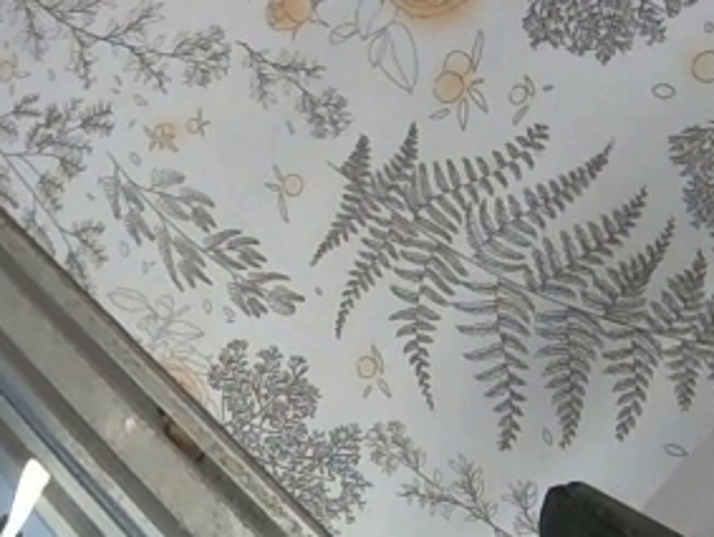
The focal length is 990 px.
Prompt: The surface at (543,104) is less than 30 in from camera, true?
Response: Yes

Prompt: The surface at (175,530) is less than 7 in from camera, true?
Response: No

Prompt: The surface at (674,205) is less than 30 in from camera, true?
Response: Yes

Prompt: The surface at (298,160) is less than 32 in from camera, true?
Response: Yes

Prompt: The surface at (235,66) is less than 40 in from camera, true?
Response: Yes

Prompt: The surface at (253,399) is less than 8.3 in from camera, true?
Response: No

